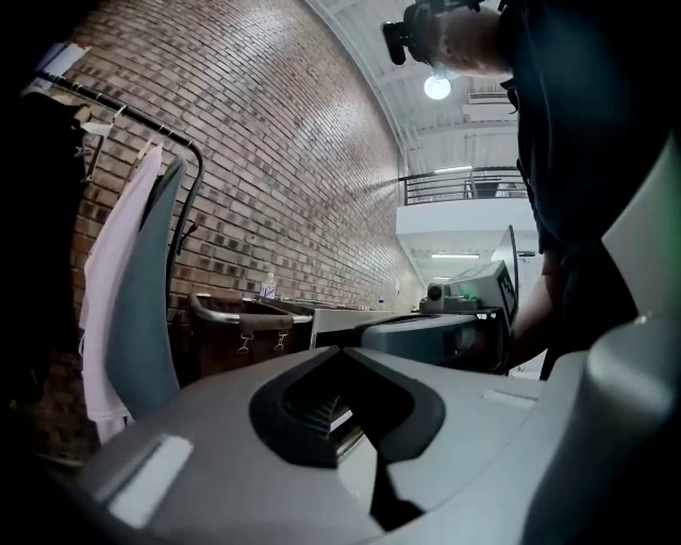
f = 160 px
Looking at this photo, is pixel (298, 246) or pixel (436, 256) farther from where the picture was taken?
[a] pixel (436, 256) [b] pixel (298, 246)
a
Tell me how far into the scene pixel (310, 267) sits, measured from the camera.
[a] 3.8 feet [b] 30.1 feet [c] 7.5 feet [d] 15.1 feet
a
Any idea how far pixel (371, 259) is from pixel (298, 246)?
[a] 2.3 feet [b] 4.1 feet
b
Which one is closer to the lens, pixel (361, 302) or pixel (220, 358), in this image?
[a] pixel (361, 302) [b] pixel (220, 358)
b
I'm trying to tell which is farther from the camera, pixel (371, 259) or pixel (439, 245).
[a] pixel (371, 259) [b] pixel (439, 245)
b
